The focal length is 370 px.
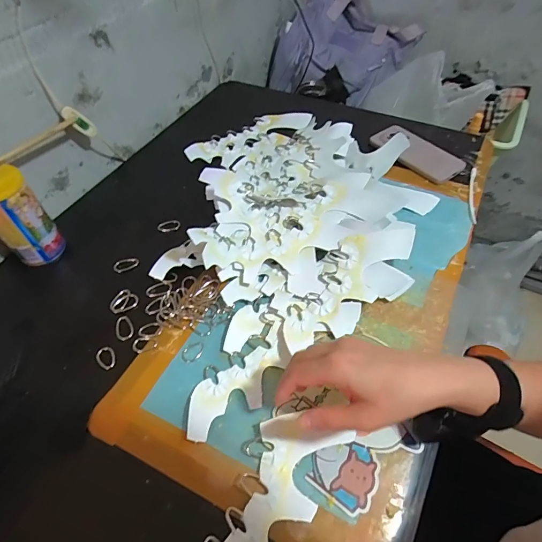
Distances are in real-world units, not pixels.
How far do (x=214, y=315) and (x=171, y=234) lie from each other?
0.589ft

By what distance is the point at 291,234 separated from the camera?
0.514 metres

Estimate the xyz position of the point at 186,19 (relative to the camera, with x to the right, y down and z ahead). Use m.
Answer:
(-0.160, -0.477, 0.704)

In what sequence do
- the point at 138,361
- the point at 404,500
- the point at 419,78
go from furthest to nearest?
the point at 419,78
the point at 138,361
the point at 404,500

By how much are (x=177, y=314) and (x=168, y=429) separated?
0.140 metres

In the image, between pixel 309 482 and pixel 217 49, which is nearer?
pixel 309 482

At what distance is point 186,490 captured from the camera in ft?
1.169

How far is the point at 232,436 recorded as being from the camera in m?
0.385

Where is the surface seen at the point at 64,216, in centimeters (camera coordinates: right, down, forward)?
(-34.1, -9.0, 61.3)

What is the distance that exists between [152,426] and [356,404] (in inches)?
8.70

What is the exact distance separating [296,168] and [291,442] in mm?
433

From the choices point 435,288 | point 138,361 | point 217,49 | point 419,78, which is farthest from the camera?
point 217,49

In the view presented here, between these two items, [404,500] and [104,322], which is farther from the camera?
[104,322]

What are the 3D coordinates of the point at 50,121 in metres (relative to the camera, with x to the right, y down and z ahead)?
(-0.319, -0.216, 0.537)

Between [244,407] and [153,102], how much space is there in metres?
0.601

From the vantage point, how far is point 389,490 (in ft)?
1.157

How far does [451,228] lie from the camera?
1.829 feet

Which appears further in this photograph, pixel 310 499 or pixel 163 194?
pixel 163 194

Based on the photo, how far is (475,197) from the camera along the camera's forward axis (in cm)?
60.4

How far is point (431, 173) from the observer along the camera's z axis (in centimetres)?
64.1

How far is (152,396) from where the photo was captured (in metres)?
0.412

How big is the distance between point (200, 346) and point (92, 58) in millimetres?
469

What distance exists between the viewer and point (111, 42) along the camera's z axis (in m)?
0.580
